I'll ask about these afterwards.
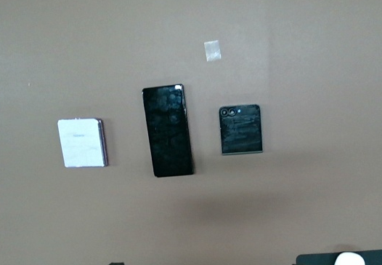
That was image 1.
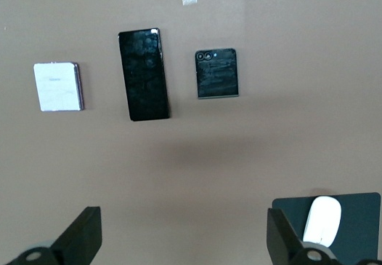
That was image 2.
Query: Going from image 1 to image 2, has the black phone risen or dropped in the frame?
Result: risen
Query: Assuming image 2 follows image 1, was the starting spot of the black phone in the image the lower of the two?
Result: yes
